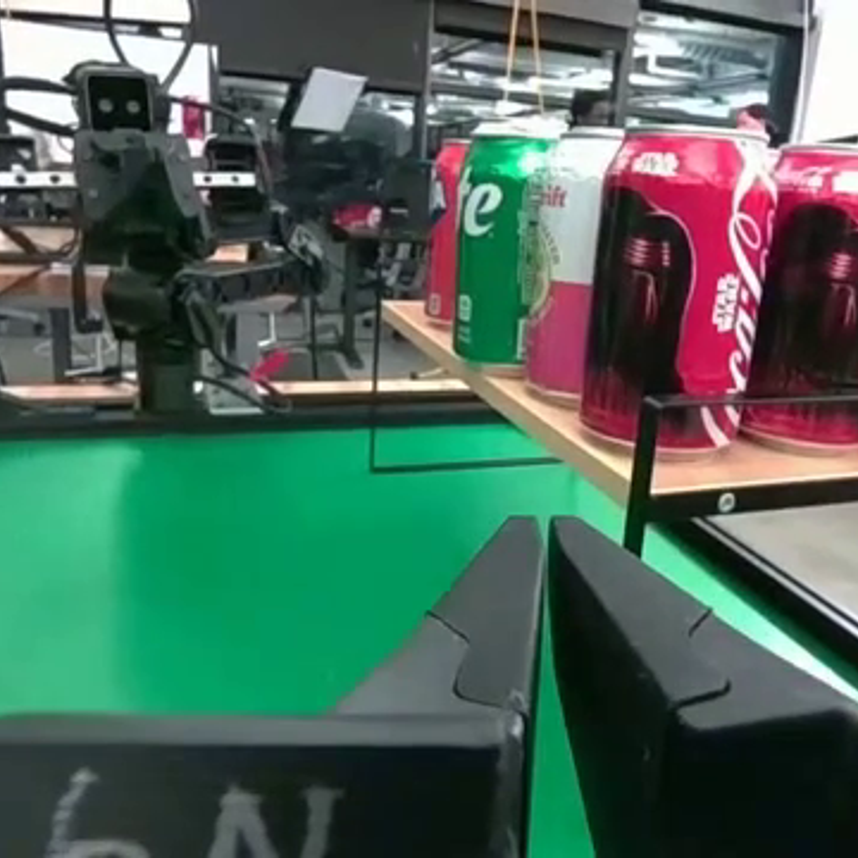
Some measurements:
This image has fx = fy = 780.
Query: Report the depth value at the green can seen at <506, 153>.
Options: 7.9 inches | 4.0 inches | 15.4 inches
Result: 15.4 inches
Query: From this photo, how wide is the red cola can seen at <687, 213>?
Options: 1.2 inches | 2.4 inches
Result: 2.4 inches
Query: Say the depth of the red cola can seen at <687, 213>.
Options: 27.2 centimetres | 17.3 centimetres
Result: 27.2 centimetres
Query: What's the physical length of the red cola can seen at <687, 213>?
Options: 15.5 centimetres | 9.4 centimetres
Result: 9.4 centimetres
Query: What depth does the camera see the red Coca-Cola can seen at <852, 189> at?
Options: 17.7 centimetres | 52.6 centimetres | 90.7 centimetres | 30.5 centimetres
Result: 30.5 centimetres
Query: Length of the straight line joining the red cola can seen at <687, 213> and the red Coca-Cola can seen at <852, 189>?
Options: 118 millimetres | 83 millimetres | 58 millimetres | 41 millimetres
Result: 83 millimetres
